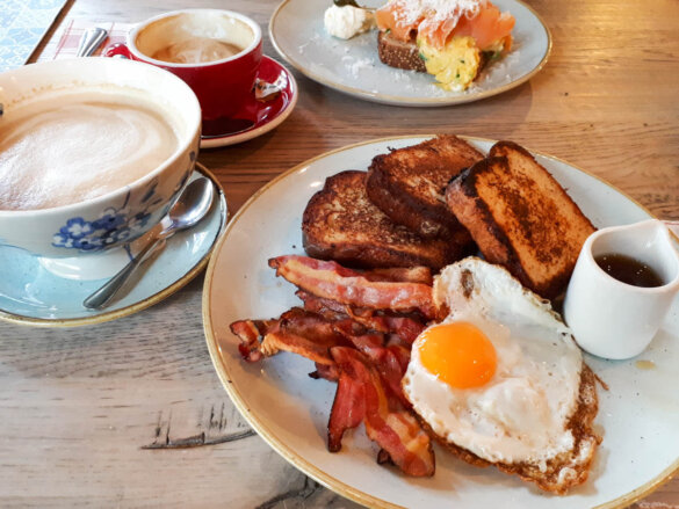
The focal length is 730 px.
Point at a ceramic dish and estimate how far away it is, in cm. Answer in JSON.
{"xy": [260, 109], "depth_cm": 55.0}
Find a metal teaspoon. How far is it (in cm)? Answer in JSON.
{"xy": [177, 222], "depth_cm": 43.5}
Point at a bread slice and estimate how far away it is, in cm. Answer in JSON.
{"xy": [363, 230], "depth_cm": 44.5}
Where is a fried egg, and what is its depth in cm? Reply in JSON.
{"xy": [496, 369], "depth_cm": 38.2}
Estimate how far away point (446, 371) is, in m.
0.373
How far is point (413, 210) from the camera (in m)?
0.443
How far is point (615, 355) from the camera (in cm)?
38.5
